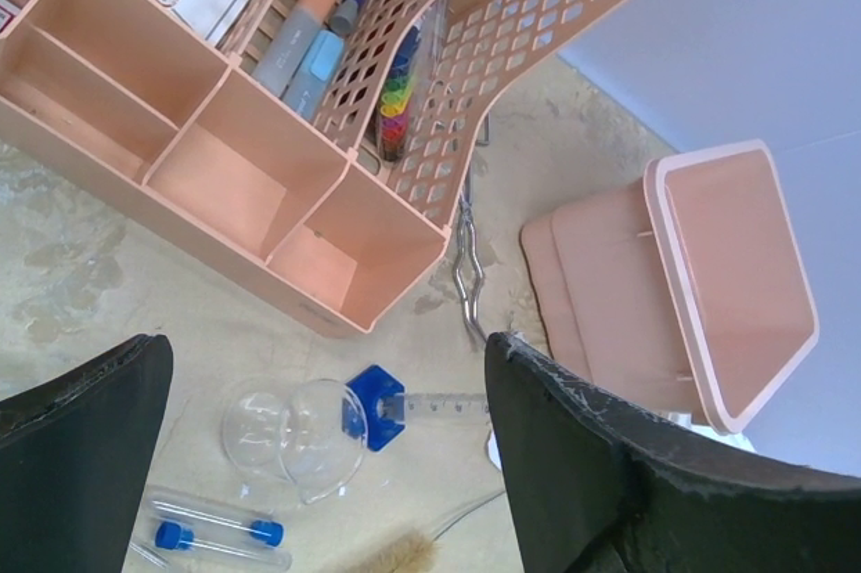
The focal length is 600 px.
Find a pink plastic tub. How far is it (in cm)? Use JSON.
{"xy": [667, 269], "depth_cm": 43.4}
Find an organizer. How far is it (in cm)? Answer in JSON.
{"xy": [133, 105], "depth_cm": 28.9}
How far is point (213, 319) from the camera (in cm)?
35.5
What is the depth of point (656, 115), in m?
0.79
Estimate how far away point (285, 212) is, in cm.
35.1
